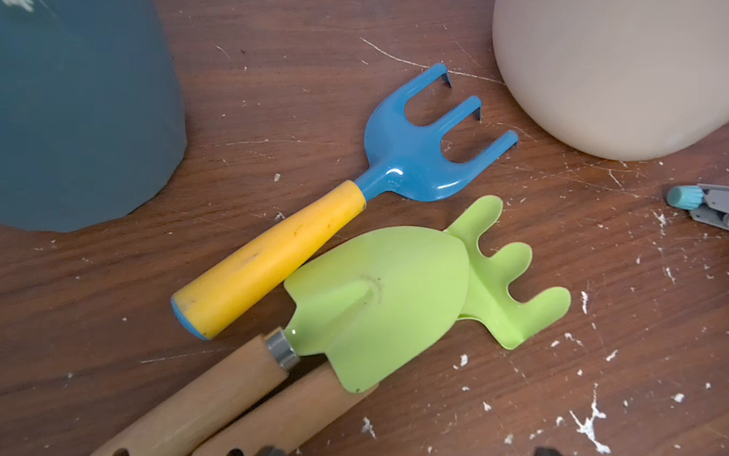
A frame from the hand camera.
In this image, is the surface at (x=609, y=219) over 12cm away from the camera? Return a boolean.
True
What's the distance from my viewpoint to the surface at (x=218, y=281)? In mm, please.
174mm
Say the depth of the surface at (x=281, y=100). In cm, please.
24.1cm
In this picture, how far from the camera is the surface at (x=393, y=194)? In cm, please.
22.2cm
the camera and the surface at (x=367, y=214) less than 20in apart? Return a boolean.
True
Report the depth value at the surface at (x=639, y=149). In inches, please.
8.3in
